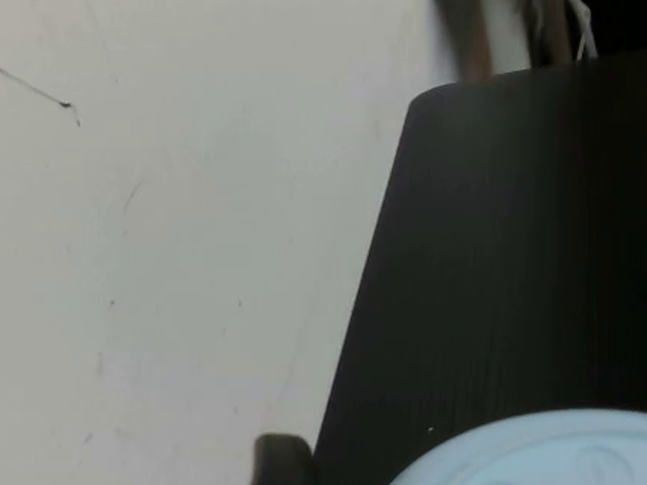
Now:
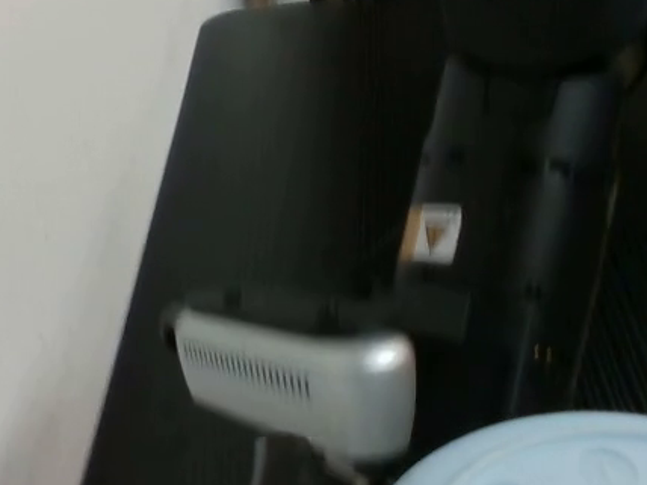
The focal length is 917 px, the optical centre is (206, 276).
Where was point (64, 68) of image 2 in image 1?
[259, 139]
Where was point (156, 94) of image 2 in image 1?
[360, 168]
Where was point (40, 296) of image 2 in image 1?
[231, 361]
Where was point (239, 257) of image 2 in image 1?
[448, 329]
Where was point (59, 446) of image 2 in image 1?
out of view
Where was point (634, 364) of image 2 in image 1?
out of view
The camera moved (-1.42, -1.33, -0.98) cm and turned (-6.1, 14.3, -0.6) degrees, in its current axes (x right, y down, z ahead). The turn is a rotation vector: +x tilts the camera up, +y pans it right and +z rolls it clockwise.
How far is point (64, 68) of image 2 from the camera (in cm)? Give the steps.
Match in image 1: (259, 139)
Lens distortion: small
With the camera's turn undone = (259, 139) rotated by (6.1, -14.3, 0.6) degrees = (28, 33)
Parallax in x = 28 − 64 = -36 px
Pixels from centre = 28 − 206 = -178 px
Depth = (focal length × move right − pixels from centre × move ahead) ÷ parallax = (917 × (-1.42) − (-178) × (-0.98)) ÷ (-36) = (-1302.14 − 174.44) ÷ (-36) = -1476.58 ÷ (-36) = 41.0 cm
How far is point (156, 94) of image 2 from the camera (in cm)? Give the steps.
Match in image 1: (360, 168)
Lens distortion: small
With the camera's turn undone = (360, 168) rotated by (6.1, -14.3, 0.6) degrees = (132, 69)
Parallax in y = 69 − 94 = -25 px
Pixels from centre = 69 − 276 = -207 px
Depth = (focal length × move down − pixels from centre × move ahead) ÷ parallax = (917 × (-1.33) − (-207) × (-0.98)) ÷ (-25) = (-1219.61 − 202.86) ÷ (-25) = -1422.47 ÷ (-25) = 56.9 cm
